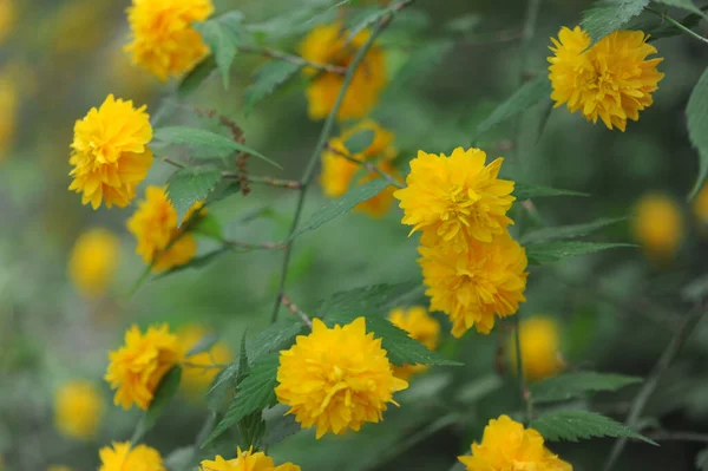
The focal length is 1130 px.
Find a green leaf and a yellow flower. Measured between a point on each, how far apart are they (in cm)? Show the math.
Green leaf: at (204, 142), depth ~ 41.8 cm
Yellow flower: at (336, 378), depth ~ 37.8 cm
Gap in the image plane ~ 9.6 cm
Depth gap = 41.8 - 37.8 = 4.0 cm
Total distance = sqrt(gap in the image plane**2 + depth gap**2) = sqrt(9.6**2 + 4.0**2) = 10.4 cm
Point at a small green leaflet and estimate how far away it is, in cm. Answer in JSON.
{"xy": [581, 426], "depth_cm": 40.3}
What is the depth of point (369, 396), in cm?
38.1
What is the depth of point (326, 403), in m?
0.38
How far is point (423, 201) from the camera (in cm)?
40.0
